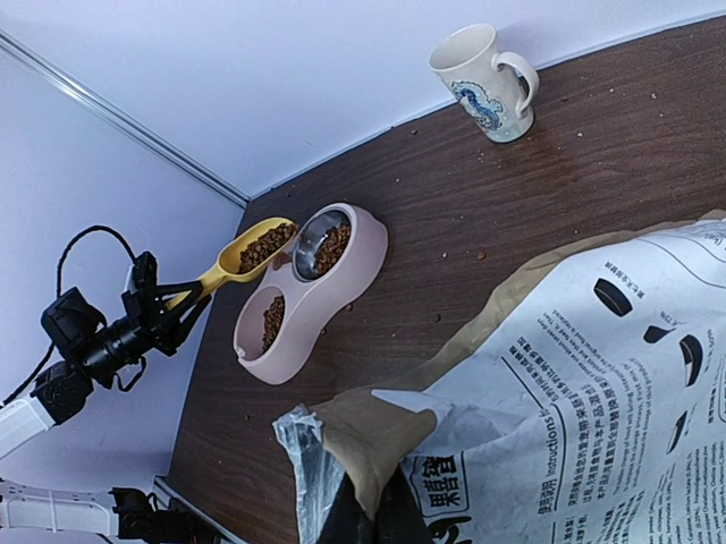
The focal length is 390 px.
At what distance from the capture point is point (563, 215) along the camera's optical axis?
37.1cm

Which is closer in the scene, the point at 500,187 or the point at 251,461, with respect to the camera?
the point at 500,187

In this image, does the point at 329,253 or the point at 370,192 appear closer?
the point at 329,253

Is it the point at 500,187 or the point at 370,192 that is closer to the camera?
the point at 500,187

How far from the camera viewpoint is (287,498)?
1.428ft

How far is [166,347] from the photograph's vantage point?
0.453m

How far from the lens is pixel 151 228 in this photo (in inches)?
31.24

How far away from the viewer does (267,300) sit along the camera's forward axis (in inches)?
23.73

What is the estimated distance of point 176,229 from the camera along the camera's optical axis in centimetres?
84.5

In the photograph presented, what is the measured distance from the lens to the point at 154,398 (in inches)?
28.29

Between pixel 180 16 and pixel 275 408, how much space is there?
26.65 inches

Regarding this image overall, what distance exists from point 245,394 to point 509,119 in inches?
22.35

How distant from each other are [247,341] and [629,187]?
0.571m

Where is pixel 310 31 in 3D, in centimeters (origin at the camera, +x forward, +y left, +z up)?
(53.6, 9.4, 38.4)

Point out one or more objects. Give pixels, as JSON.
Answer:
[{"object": "tan-and-white bag", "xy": [590, 374]}]

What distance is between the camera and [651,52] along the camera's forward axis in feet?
1.187

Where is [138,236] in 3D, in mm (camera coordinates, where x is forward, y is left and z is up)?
(767, 521, 75)

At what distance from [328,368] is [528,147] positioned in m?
0.386
